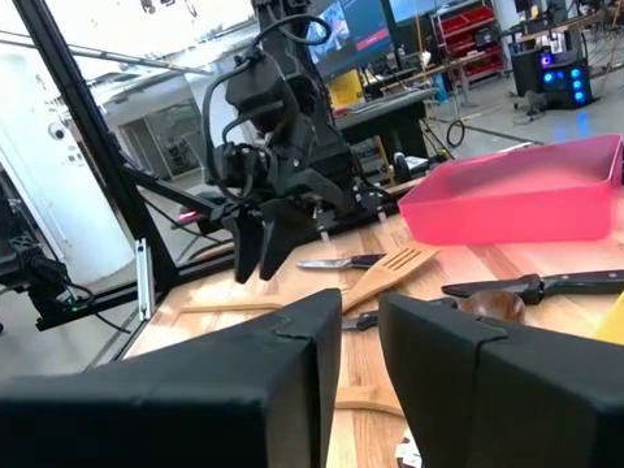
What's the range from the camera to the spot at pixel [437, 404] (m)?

0.07

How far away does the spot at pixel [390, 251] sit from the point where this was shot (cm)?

57

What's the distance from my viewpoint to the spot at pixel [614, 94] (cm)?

444

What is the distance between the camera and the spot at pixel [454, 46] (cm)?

487

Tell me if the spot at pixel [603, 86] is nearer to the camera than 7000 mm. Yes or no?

yes

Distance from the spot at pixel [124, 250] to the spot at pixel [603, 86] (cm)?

575

